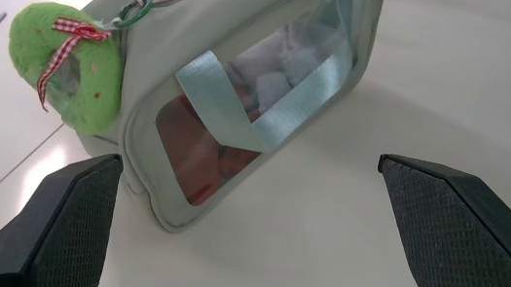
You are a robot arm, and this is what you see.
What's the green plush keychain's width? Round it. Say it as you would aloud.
Five centimetres
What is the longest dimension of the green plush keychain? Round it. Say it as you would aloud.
Seven centimetres
